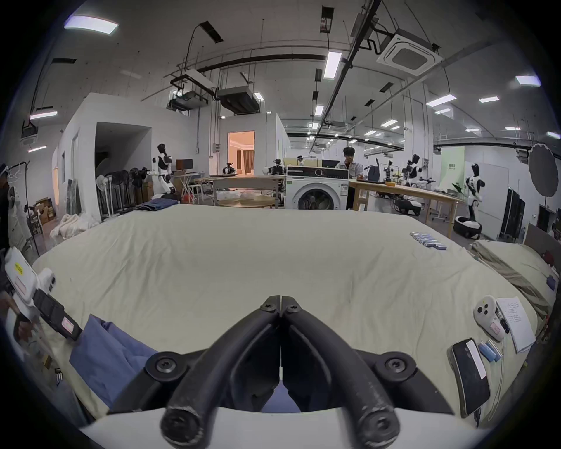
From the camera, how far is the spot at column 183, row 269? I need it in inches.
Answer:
approx. 15.5 inches
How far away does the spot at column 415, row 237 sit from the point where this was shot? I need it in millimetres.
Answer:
approx. 606 millimetres
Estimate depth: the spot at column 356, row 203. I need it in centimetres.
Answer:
approx. 158.2 centimetres
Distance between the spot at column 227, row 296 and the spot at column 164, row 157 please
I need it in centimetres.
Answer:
approx. 414.2 centimetres
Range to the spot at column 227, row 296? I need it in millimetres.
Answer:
approx. 322 millimetres
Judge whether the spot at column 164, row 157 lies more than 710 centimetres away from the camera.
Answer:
no
